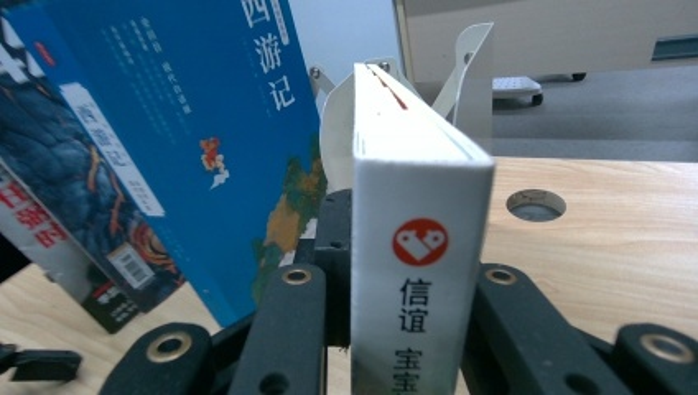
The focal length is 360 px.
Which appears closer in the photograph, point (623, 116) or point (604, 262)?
point (604, 262)

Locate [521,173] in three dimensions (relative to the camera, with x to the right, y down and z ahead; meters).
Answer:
(0.182, -0.025, 0.375)

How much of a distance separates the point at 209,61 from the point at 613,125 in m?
1.75

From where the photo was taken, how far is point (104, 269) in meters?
0.30

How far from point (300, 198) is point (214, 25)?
0.532 ft

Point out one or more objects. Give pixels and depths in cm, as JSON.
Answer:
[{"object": "blue book", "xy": [198, 124], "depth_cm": 23.3}, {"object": "dark-covered book", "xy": [58, 180], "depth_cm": 28.0}]

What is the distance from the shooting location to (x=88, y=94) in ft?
0.59

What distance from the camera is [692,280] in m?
0.24

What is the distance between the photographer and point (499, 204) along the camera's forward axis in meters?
0.34

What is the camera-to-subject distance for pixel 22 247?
0.896ft

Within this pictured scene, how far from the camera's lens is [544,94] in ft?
6.10

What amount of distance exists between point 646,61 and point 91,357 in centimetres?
152.1

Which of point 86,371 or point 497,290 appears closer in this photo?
point 497,290

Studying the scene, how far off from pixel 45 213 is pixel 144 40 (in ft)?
0.61

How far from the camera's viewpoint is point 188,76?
0.22m

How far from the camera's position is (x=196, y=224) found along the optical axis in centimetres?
23.8

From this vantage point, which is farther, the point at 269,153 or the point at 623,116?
the point at 623,116

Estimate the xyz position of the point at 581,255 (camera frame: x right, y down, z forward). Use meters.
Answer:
(0.179, 0.045, 0.272)
